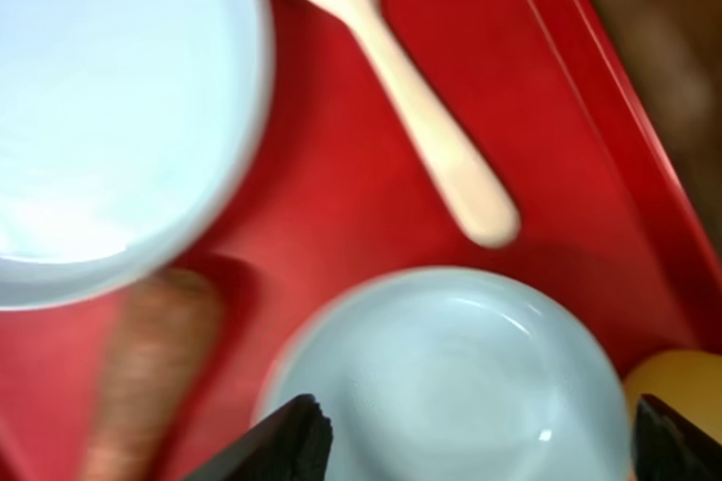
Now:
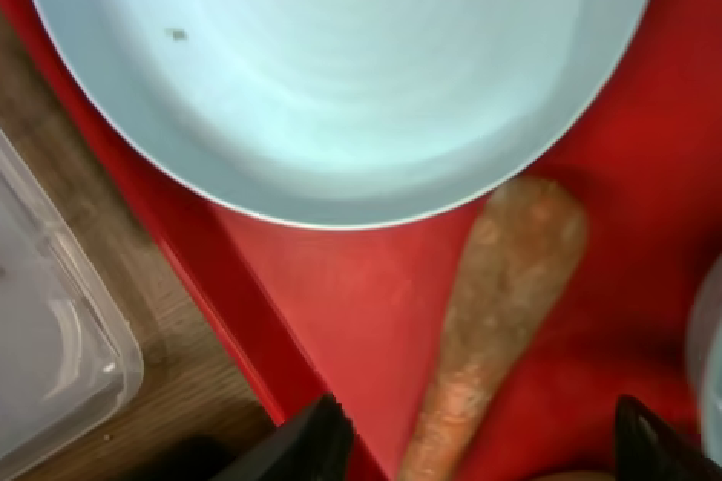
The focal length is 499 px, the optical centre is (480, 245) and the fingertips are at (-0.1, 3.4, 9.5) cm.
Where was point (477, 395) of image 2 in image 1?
[122, 457]
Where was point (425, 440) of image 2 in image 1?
out of view
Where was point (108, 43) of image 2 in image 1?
out of view
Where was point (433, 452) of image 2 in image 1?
out of view
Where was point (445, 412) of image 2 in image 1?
[91, 477]
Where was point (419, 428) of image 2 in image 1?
out of view
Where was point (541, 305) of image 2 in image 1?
[170, 376]
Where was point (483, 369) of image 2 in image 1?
[118, 434]
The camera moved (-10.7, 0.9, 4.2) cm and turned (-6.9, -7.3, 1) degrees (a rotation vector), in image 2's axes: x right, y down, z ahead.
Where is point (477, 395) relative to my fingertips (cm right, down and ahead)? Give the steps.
In image 1: (122, 457)
Lens distortion: small
Without the rotation = (122, 457) rotated by (6.9, 7.3, -1) degrees = (225, 381)
Parallax in x = 225 − 477 = -252 px
Pixels from centre = 225 − 480 = -255 px
Depth = (focal length × move right − pixels from centre × move ahead) ÷ parallax = (499 × (-10.7) − (-255) × 4.2) ÷ (-252) = (-5339.3 − (-1071)) ÷ (-252) = -4268.3 ÷ (-252) = 16.9 cm
Right of the camera = (x − centre x) × depth ÷ focal length = (477 − 480) × 16.9 ÷ 499 = -0.1 cm
Down from the camera = (y − centre y) × depth ÷ focal length = (395 − 245) × 16.9 ÷ 499 = 5.1 cm
From the fingertips = (right, down, depth) − fingertips = (-0.1, 5.1, 16.9) − (-0.1, 3.4, 9.5) = (0.0, 1.7, 7.4) cm
Would closing now pinch that exact spot? no
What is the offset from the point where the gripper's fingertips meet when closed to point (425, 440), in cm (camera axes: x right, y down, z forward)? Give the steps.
In image 1: out of view, so can't triangulate
Depth ≈ 16.7 cm
Right of the camera = (x − centre x) × depth ÷ focal length = (425 − 480) × 16.7 ÷ 499 = -1.8 cm
Down from the camera = (y − centre y) × depth ÷ focal length = (440 − 245) × 16.7 ÷ 499 = 6.5 cm
From the fingertips = (right, down, depth) − fingertips = (-1.8, 6.5, 16.7) − (-0.1, 3.4, 9.5) = (-1.7, 3.1, 7.2) cm
Would closing now pinch that exact spot? no
